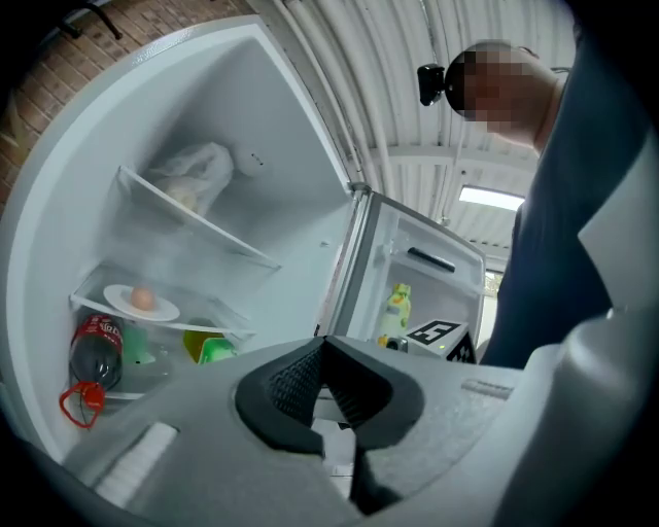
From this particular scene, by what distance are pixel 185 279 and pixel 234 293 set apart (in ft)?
0.585

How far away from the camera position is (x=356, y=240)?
0.368 m

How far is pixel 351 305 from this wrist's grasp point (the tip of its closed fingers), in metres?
0.217

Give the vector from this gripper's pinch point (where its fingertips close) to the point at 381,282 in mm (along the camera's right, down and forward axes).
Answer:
(108, -9, 220)

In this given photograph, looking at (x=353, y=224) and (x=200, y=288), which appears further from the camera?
(x=200, y=288)

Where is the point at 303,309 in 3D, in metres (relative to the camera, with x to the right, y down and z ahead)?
(-0.060, 0.111, 0.354)

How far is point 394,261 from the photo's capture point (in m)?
0.341

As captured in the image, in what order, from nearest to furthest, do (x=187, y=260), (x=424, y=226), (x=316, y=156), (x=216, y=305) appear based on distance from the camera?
(x=316, y=156), (x=424, y=226), (x=187, y=260), (x=216, y=305)

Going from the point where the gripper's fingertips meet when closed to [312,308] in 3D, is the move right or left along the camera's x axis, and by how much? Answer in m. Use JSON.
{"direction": "left", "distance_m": 0.045}

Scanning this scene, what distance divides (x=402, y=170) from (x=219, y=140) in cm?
197.2

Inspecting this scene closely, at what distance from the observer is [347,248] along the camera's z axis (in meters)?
0.369

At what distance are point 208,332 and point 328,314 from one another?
365mm

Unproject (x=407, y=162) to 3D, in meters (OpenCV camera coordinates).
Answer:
(0.874, -1.123, 1.450)

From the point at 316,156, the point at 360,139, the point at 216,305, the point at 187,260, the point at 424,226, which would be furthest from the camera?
the point at 360,139

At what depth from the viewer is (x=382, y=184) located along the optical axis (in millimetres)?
1843

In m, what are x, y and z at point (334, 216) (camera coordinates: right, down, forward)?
(0.015, -0.127, 0.419)

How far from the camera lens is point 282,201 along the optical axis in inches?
19.36

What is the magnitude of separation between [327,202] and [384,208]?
0.160m

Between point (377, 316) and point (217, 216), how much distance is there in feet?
1.942

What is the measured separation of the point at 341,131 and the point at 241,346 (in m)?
1.924

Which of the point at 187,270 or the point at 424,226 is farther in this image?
the point at 187,270

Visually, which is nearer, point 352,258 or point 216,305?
point 352,258

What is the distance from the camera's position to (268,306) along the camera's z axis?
15.82 inches

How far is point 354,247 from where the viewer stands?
0.362 m

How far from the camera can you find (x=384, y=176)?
169.1cm

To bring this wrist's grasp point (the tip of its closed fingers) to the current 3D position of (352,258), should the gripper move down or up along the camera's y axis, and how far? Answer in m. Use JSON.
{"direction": "up", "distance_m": 0.062}

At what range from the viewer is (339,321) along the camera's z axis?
310 millimetres
